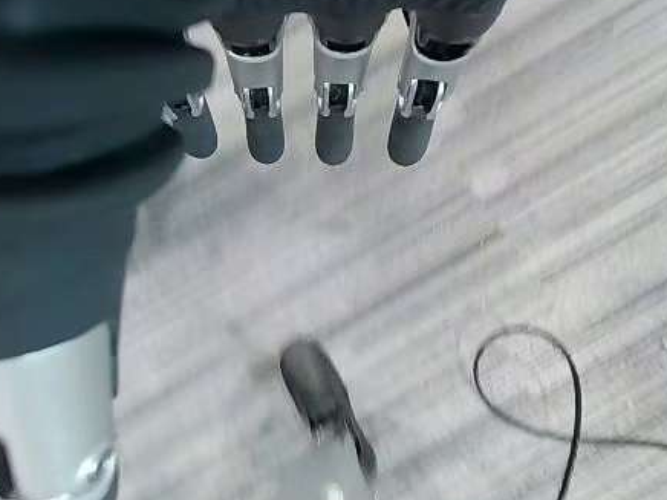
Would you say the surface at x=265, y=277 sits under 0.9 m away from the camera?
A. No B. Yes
B
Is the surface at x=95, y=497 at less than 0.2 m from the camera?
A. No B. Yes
B
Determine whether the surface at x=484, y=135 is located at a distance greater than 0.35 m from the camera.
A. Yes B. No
A
